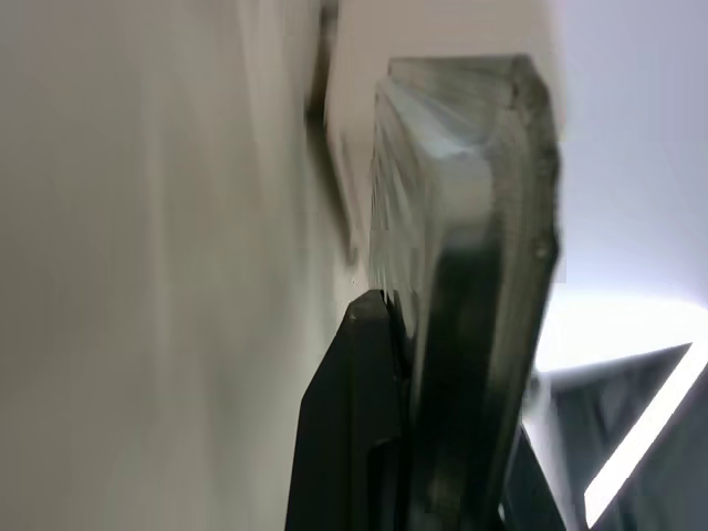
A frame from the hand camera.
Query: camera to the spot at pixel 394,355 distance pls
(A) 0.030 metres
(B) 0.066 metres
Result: B
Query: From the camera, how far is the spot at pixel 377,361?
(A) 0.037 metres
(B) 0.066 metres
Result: B
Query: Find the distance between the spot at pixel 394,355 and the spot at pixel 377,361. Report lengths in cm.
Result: 0.3 centimetres.
